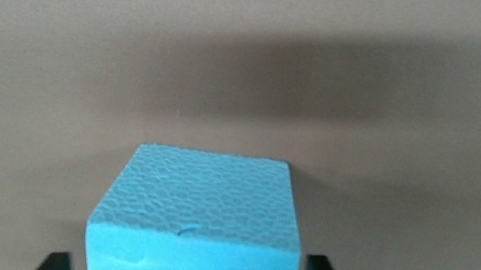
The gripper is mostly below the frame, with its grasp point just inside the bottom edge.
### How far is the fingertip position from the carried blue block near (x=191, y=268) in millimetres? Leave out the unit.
46

